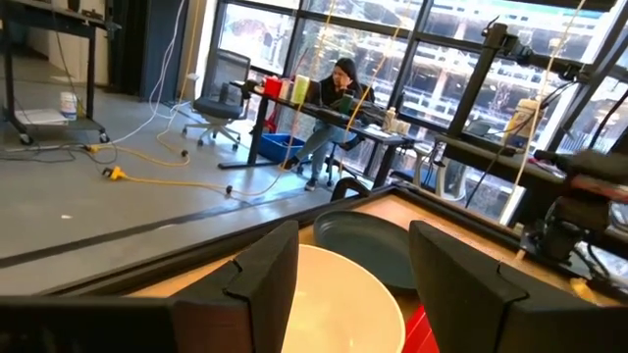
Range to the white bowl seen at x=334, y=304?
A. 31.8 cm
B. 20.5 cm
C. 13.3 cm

A.

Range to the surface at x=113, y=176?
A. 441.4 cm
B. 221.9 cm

B.

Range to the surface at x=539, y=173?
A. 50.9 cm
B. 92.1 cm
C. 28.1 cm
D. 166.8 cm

B.

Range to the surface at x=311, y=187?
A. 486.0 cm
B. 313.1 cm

B.

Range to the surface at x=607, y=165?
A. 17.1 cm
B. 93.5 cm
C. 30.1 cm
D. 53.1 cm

D.

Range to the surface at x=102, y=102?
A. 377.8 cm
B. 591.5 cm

A.

